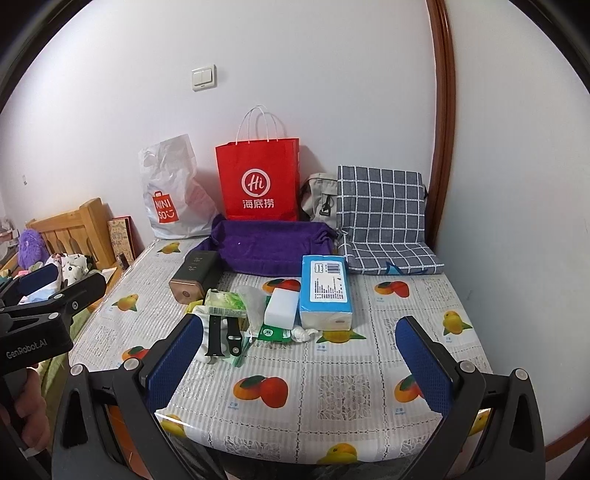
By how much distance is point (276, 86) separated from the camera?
576 mm

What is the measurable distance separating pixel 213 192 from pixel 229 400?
696 mm

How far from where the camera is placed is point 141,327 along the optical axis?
1.226 ft

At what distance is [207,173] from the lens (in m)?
0.735

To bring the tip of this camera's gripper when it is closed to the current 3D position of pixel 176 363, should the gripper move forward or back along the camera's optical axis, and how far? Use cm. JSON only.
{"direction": "back", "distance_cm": 5.3}

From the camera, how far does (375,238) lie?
614mm

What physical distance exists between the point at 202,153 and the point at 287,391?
0.757 metres

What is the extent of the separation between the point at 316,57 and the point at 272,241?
0.605 metres

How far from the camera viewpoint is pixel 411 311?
42.0 centimetres

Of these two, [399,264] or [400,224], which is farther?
[400,224]

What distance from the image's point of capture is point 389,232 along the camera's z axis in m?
0.610

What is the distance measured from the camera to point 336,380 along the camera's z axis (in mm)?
309

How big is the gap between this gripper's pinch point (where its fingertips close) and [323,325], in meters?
0.275

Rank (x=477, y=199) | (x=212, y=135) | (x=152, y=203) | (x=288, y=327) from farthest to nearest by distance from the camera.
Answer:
(x=212, y=135) → (x=152, y=203) → (x=477, y=199) → (x=288, y=327)

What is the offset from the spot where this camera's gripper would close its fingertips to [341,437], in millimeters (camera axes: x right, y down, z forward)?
(55, 216, 99)

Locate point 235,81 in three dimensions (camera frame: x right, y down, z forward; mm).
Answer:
(-210, -551, 563)

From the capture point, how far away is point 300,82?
569 mm

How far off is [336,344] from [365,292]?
0.489ft

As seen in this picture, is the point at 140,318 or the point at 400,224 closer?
the point at 140,318

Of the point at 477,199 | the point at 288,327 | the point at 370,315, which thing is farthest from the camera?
the point at 477,199

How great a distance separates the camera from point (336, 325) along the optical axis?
38.3 centimetres

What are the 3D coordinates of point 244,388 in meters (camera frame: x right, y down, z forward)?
(-0.085, 0.211, 0.295)

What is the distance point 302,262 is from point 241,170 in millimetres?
338

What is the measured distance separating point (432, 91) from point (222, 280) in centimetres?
88.7

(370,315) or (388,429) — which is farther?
(370,315)

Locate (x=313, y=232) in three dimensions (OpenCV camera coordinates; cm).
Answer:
(3.9, -5.5, 65.4)

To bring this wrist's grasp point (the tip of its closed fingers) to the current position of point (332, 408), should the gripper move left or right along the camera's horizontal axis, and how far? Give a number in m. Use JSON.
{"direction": "right", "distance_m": 0.046}
